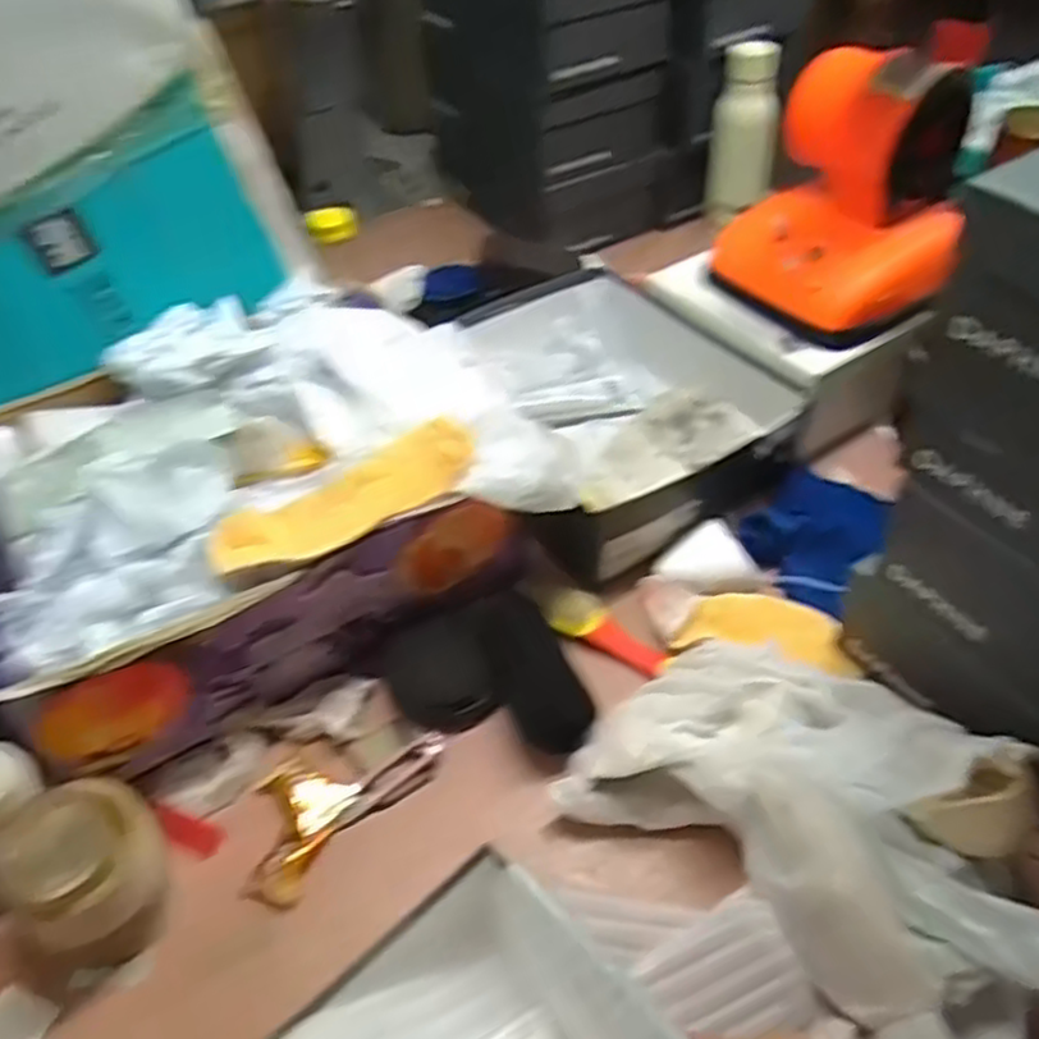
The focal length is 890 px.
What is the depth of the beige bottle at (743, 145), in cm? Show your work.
Edges: (746, 40), (729, 221)
True size ≈ 21.5 cm
Apparent size = √((746 − 729)² + (221 − 40)²) = 182 px
Depth = focal length × true size / apparent size = 890 × 21.5 / 182 = 105.1 cm
